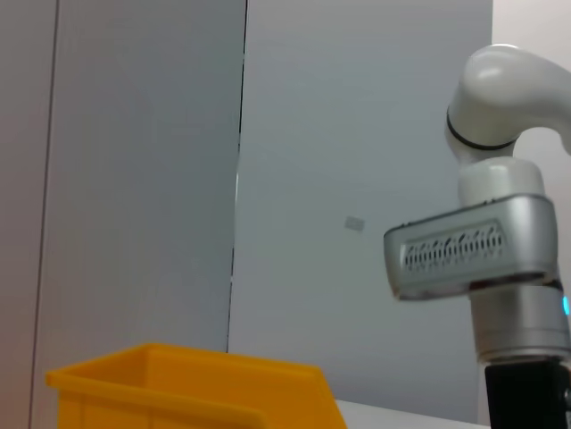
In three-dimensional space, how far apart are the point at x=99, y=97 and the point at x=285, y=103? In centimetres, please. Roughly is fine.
That's roughly 38 cm.
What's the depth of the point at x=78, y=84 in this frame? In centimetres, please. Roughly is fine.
Its depth is about 56 cm.
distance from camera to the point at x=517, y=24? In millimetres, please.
Approximately 1800 mm.
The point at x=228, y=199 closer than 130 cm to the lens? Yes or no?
yes
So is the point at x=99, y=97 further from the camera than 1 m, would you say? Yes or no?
no
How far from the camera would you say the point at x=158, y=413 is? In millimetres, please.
396 mm.
